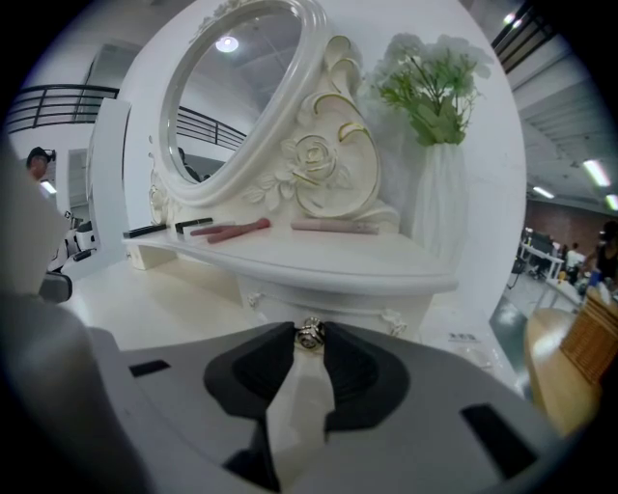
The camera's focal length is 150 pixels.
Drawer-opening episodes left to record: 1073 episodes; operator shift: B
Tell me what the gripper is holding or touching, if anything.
The gripper's black fingers are closed around a small, ornate metallic knob on the front of the vanity.

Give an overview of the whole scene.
A white vanity with carved floral decoration and an oval mirror stands in front of the gripper, with several slim pink, red and black items and a white vase of pale flowers on its shelf. Behind it is a large indoor space with black railings, ceiling lights and desks. A few people are visible in the background.

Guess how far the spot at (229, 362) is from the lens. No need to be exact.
The range from the camera to the spot at (229, 362) is 5 cm.

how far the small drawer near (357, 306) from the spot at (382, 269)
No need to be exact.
The 3D distance between the small drawer near (357, 306) and the spot at (382, 269) comes to 4 cm.

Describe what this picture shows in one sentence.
A gripper reaches toward the front of an ornate white vanity with a mirror, some slim cosmetic-like items and a vase of pale flowers on it.

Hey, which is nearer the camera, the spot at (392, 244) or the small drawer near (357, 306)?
Between the small drawer near (357, 306) and the spot at (392, 244), the nearer to the camera turns out to be the small drawer near (357, 306).

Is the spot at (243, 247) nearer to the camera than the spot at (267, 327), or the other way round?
Between the spot at (267, 327) and the spot at (243, 247), the one more in the foreground is the spot at (267, 327).

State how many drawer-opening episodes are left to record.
There are 1073 episodes left to record.

